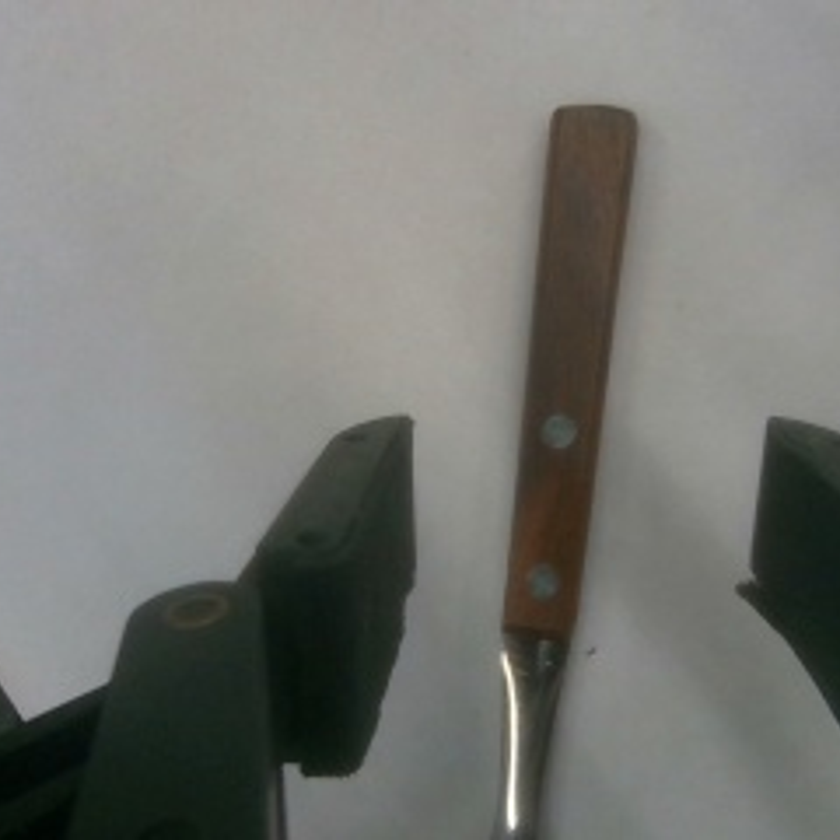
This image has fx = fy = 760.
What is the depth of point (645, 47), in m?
0.152
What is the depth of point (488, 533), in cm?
15.0
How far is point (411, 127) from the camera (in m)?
0.155
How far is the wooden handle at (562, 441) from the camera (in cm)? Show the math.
Real size ≈ 10.0 cm
Endpoints: (544, 633), (595, 107)
Size in pixels = sqrt((595 - 544)^2 + (633 - 107)^2) = 528 px
Distance = focal length * real size / size in pixels = 760 * 10.0 / 528 = 14.4 cm
